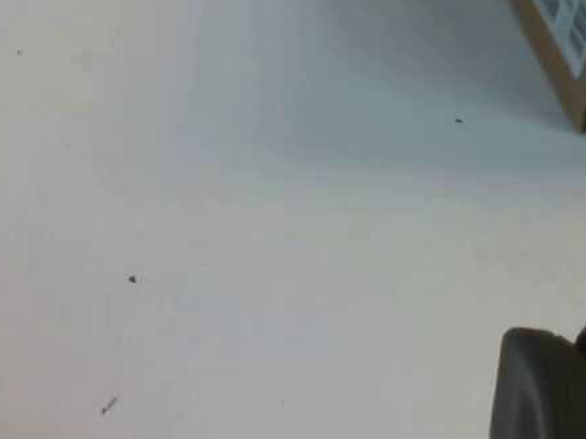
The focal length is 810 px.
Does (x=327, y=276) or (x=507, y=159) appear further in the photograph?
(x=507, y=159)

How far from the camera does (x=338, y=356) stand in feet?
0.87

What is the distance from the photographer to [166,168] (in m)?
0.33

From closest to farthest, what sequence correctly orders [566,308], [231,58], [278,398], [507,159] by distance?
[278,398] → [566,308] → [507,159] → [231,58]

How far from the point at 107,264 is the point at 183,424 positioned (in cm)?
7.2

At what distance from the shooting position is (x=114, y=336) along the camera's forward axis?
0.860 feet

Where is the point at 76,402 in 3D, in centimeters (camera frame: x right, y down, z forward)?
(-6.5, 5.5, 24.3)

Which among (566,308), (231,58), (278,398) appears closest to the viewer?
(278,398)

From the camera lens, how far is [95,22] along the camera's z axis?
1.335 feet

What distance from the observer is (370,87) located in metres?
0.39

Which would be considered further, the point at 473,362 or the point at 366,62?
the point at 366,62

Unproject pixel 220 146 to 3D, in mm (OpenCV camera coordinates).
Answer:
(-30, -31, 341)

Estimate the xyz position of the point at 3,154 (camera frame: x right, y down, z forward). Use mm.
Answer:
(-117, -27, 325)

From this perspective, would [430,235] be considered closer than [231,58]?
Yes

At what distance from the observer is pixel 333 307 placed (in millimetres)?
280

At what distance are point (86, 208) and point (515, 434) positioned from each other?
0.23 metres

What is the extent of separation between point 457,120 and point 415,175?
4.7 cm

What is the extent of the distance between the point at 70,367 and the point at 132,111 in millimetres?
139

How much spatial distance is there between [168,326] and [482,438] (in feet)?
0.34

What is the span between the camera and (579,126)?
14.43 inches

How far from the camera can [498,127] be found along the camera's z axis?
36.9cm

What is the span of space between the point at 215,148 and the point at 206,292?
0.08 m

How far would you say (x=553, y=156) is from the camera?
0.36 m
